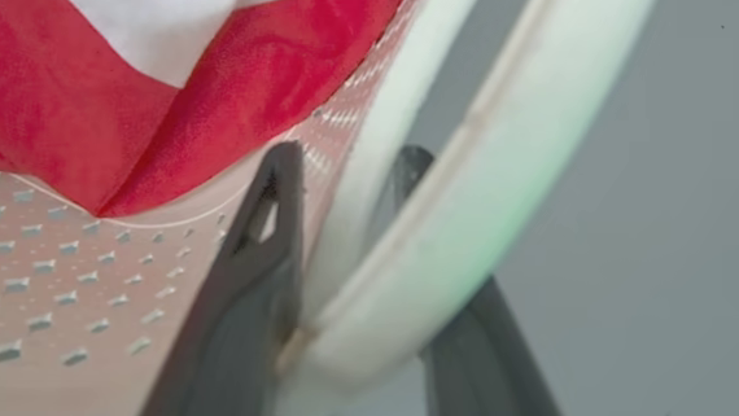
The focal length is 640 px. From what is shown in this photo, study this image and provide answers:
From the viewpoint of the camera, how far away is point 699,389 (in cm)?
41.6

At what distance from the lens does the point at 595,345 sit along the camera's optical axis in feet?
1.34

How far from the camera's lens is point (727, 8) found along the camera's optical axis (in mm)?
437

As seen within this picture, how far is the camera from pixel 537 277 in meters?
0.41

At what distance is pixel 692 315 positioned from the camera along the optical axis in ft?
1.43

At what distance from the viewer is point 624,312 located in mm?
422

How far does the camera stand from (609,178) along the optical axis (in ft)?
1.43

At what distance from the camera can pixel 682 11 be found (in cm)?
43.3

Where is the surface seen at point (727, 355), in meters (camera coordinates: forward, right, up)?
(0.427, 0.227, -0.093)

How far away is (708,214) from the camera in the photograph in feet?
1.47
